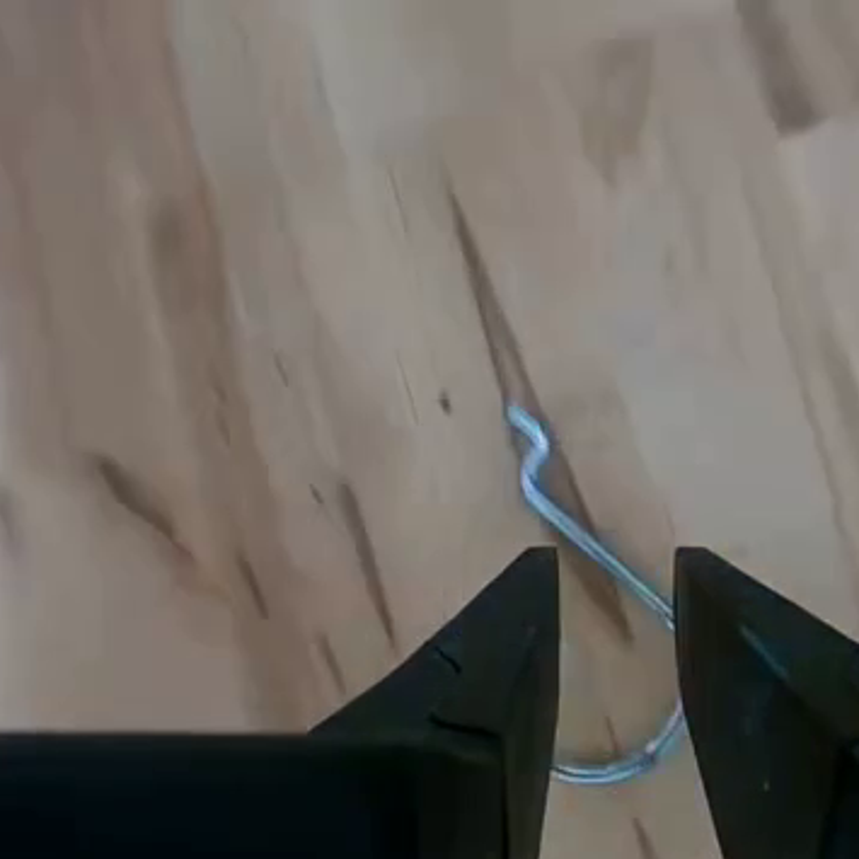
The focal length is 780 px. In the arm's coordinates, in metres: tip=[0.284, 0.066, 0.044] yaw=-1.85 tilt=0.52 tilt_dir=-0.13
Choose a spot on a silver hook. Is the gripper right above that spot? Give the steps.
Silver hook: at (574, 773)
Spot straight below the gripper: (616, 569)
Offset right in the picture ~ -0.009 m
Offset up in the picture ~ -0.038 m
Picture right, in the arm's axes = (cos(yaw), sin(yaw)) = (cos(-1.85), sin(-1.85)) = (-0.276, -0.961)
Picture up, in the arm's axes = (-sin(yaw), cos(yaw)) = (0.961, -0.276)
Move = offset right * picture right + offset up * picture up = -0.009 * (-0.276, -0.961) + (-0.038) * (0.961, -0.276) = (-0.034, 0.019) m
Goal = tip + move = (0.284, 0.066) + (-0.034, 0.019) = (0.250, 0.085) m
Length of the move = sqrt((-0.034)**2 + 0.019**2) = 0.039 m
Lined up (within 0.02 m)? 0.039 >= 0.02, so no
